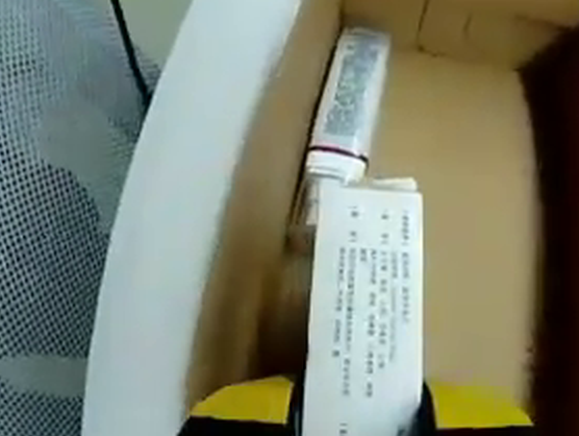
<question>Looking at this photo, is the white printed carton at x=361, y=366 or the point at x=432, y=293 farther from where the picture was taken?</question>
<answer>The point at x=432, y=293.</answer>
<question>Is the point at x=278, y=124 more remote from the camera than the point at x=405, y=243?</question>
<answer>Yep.</answer>
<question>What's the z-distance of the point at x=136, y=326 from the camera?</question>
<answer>8.1 inches.</answer>
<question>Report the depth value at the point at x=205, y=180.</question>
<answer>9.1 inches.</answer>
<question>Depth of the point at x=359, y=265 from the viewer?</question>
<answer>4.2 inches.</answer>
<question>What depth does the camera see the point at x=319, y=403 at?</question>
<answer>3.7 inches.</answer>
